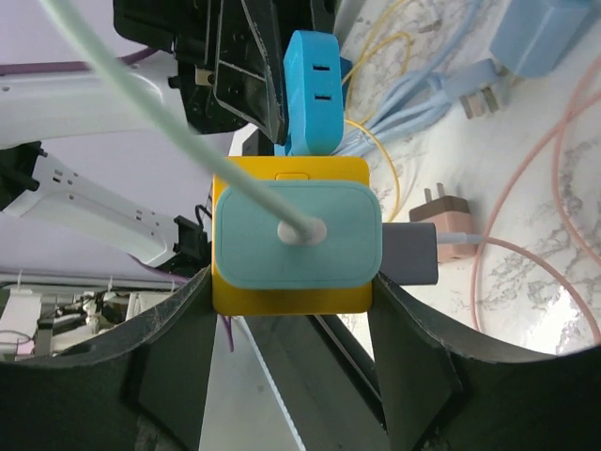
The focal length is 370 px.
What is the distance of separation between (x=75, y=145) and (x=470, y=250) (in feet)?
2.43

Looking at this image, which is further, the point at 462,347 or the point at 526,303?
the point at 526,303

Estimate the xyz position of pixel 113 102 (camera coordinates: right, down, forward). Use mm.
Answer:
(-161, -107, 317)

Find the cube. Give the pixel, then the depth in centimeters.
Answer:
(292,299), 12.6 centimeters

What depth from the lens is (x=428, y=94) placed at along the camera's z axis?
32.5 centimetres

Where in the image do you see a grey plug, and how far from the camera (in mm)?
(412, 251), 157 mm

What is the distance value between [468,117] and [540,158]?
60 mm

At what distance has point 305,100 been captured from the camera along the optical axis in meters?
0.15

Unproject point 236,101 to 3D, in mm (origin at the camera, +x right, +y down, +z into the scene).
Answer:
(-36, -71, 208)

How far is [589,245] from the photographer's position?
0.21m

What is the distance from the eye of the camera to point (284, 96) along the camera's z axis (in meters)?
0.17

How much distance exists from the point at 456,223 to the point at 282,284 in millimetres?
192

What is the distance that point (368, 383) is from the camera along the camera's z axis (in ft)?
1.16

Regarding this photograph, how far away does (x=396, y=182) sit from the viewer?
0.34 meters

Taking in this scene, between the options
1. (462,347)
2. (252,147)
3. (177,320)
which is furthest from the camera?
(252,147)

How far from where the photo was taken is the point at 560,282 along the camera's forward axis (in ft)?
0.72

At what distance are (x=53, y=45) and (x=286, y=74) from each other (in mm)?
683

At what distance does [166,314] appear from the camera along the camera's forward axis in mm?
98

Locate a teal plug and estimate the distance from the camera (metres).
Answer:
(296, 235), 0.105 metres

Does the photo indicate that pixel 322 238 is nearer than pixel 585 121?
Yes
